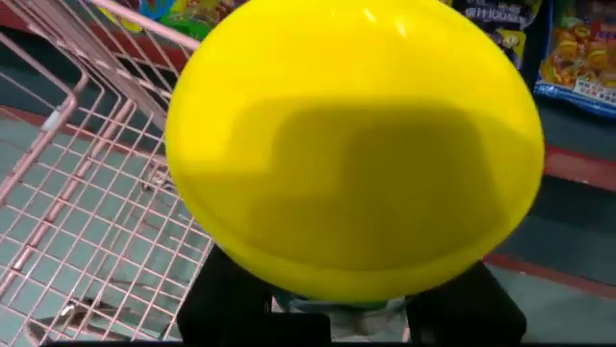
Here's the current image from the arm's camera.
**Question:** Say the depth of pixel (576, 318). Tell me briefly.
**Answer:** Roughly 0.775 metres from the viewpoint.

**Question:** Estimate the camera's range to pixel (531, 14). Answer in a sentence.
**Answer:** Its depth is about 0.466 metres.

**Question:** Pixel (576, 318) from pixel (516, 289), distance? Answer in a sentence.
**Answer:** The distance is about 0.155 metres.

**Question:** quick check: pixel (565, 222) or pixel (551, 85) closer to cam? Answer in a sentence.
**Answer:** I'd say pixel (551, 85).

